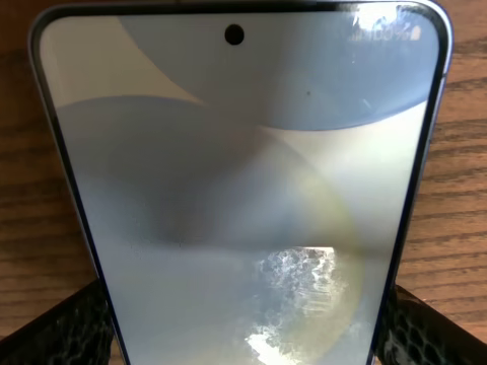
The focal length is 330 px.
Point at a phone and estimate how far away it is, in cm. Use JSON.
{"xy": [241, 112], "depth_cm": 6.4}
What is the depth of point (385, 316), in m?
0.089
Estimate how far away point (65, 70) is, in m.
0.061
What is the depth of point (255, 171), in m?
0.069
